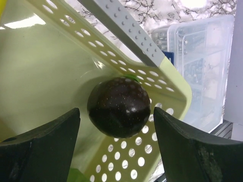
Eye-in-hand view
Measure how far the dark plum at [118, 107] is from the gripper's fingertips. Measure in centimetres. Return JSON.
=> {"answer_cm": 1.6}
